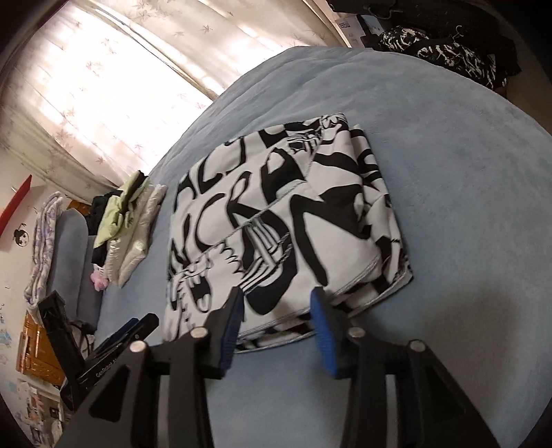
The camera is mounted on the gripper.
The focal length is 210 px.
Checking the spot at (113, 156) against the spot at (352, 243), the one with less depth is the spot at (352, 243).
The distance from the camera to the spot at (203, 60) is 82.8cm.
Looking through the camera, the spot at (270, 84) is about 55.2cm away.
